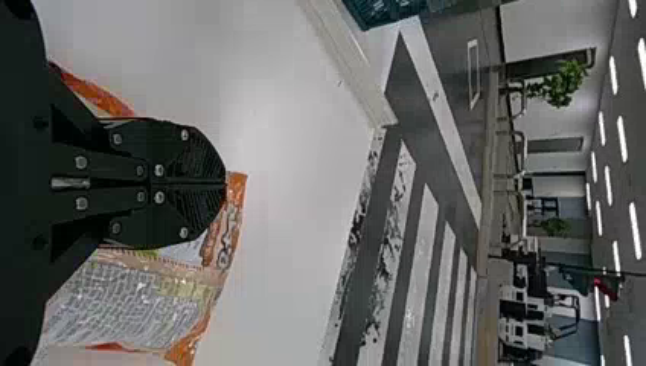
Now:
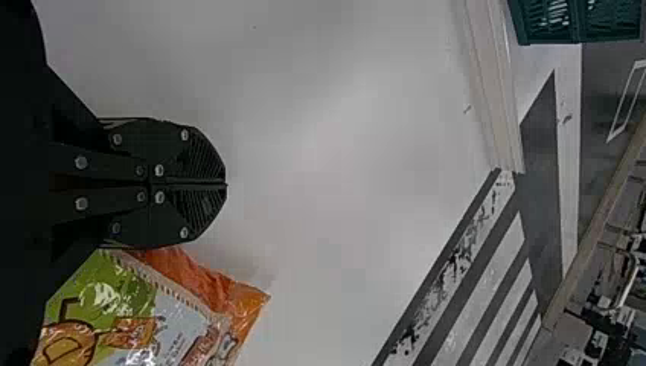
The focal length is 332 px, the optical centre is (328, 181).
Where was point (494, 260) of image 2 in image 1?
[420, 231]
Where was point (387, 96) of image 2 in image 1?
[276, 79]
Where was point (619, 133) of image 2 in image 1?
[477, 100]
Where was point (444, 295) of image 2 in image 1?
[389, 276]
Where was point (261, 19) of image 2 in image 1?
[167, 32]
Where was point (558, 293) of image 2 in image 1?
[479, 244]
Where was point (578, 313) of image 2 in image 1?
[499, 255]
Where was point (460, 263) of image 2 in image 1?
[393, 242]
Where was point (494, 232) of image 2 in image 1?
[412, 207]
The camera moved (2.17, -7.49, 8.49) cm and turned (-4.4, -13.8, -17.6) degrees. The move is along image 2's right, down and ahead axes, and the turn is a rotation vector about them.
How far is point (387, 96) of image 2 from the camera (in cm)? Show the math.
In image 1: (276, 79)
Lens distortion: small
Without the rotation = (276, 79) rotated by (4.4, 13.8, 17.6) degrees = (393, 51)
Disparity in y = 51 - 96 = -45 px
Pixels from centre = 51 - 181 = -130 px
Depth = (focal length * move down - pixels from centre * move ahead) / disparity = (332 * (-7.49) - (-130) * 8.49) / (-45) = (-2486.68 - (-1103.7)) / (-45) = -1382.98 / (-45) = 30.7 cm
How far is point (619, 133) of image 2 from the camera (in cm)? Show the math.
In image 1: (477, 100)
Lens distortion: small
Without the rotation = (477, 100) rotated by (4.4, 13.8, 17.6) degrees = (617, 129)
Disparity in y = 129 - 133 = -4 px, too small to triangulate
Depth by eye: about 503.0 cm
